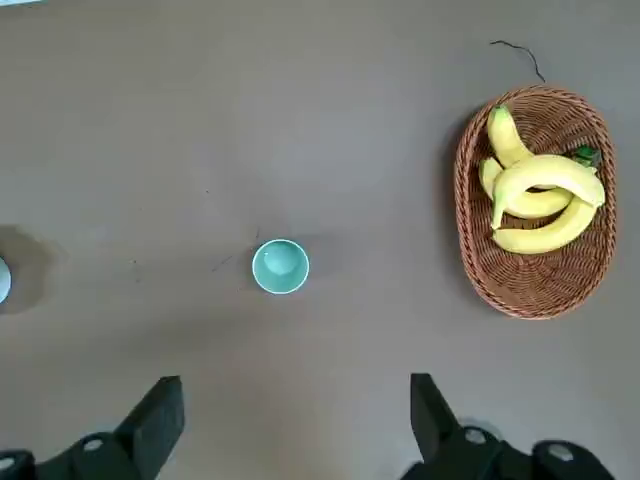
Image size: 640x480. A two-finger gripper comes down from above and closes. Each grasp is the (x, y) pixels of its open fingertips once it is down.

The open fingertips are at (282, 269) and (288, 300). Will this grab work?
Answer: Yes

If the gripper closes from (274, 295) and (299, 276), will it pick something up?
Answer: No

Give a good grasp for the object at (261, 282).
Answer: [[251, 248], [308, 243]]

